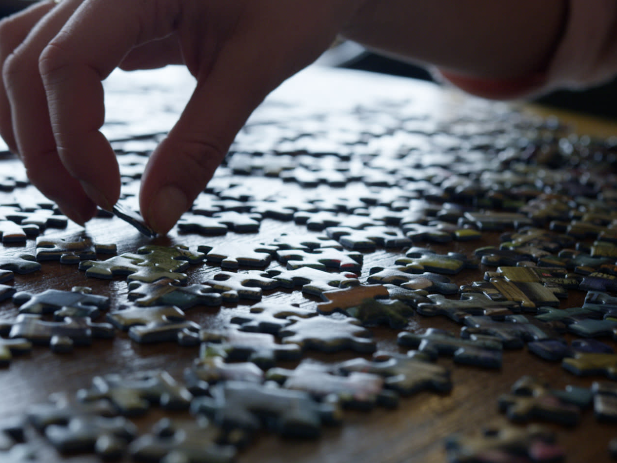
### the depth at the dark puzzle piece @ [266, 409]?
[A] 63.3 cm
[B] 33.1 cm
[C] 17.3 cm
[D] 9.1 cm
C

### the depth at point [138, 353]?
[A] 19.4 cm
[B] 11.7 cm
A

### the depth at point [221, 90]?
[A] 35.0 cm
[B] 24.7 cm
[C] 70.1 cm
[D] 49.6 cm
B

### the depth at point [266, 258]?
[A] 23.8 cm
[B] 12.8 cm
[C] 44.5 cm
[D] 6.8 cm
A

